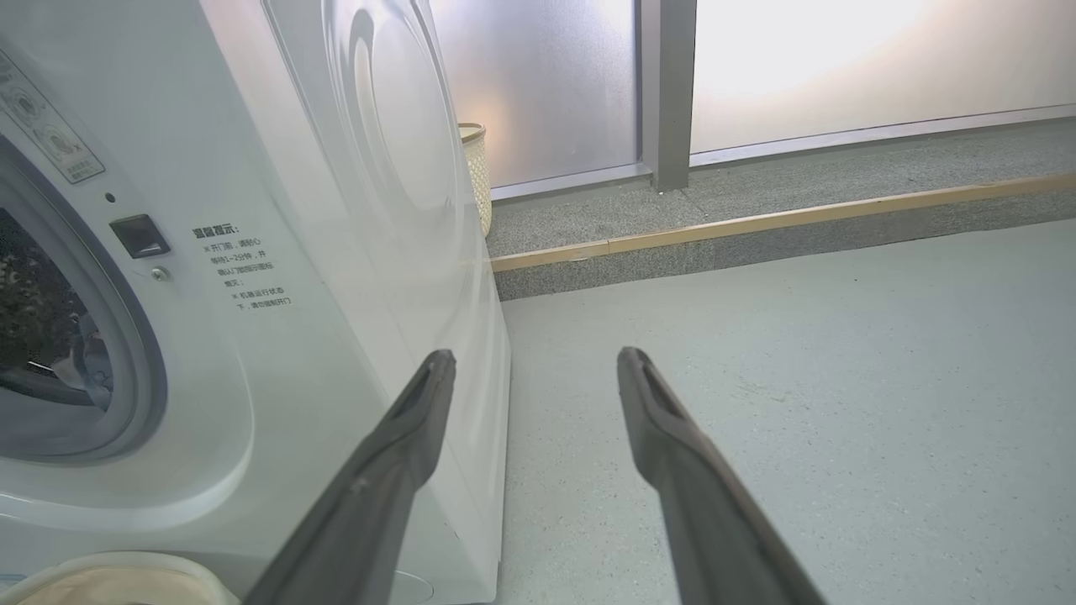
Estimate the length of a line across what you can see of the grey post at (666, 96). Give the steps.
True size: about 12.0 cm
Opposite edges: (641, 96), (692, 96)
Size in pixels = 692 - 641 = 51 px
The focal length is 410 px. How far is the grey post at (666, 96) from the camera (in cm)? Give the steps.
Depth = focal length * true size / size in pixels = 410 * 12.0 / 51 = 96.5 cm
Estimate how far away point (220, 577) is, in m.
0.390
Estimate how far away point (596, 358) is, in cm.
79.6
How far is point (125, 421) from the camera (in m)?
0.302
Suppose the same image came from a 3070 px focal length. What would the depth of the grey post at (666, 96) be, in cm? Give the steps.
Depth = focal length * true size / size in pixels = 3070 * 12.0 / 51 = 722.4 cm
